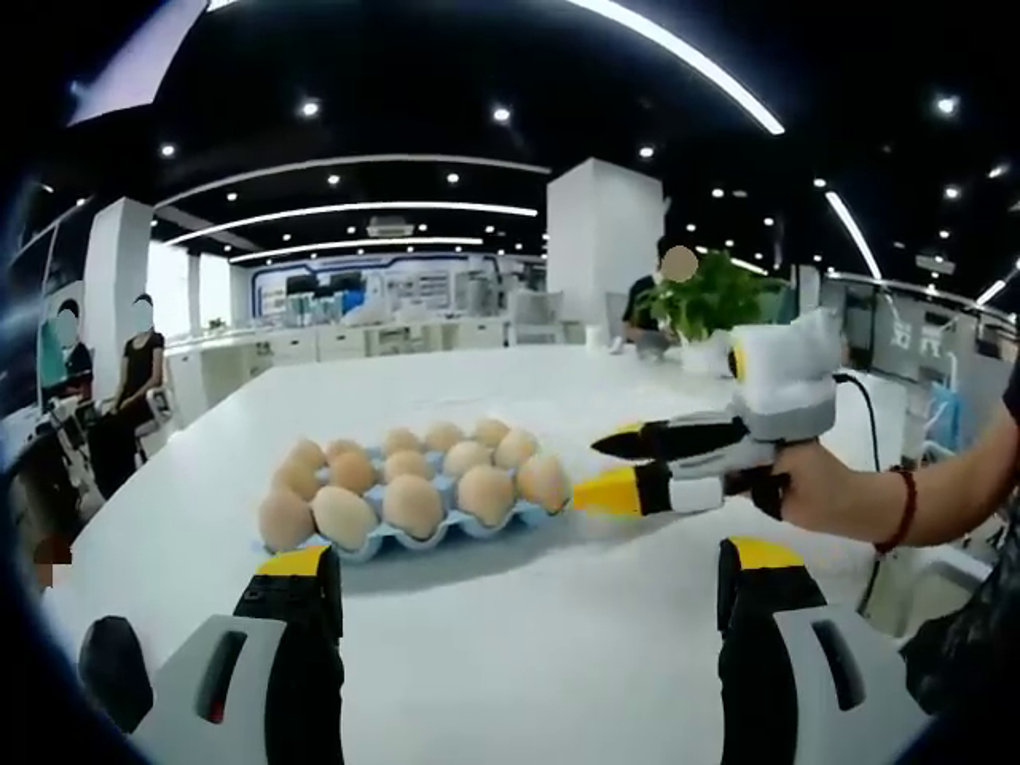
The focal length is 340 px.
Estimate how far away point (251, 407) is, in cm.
51.6
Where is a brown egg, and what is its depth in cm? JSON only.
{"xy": [486, 486], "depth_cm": 21.8}
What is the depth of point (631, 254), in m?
3.501
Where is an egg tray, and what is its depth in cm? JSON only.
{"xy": [533, 513], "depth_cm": 22.9}
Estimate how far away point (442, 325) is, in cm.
310.7
